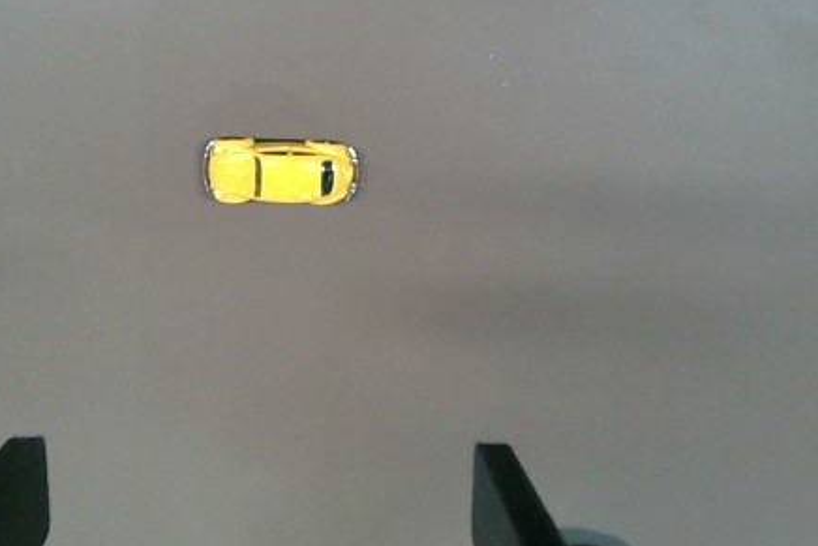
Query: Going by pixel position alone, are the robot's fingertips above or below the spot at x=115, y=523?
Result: above
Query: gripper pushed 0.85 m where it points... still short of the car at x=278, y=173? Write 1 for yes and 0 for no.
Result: 0
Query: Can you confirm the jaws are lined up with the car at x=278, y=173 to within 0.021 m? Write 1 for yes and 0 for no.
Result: 0
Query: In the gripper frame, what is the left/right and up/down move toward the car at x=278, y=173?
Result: left 0.011 m and up 0.034 m
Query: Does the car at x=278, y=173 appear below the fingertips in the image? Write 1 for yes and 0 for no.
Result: 0
